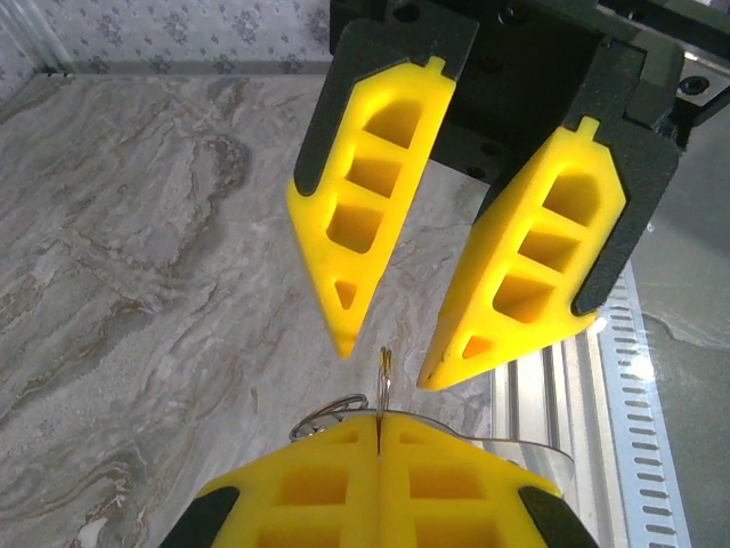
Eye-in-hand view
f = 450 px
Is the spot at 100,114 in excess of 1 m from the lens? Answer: No
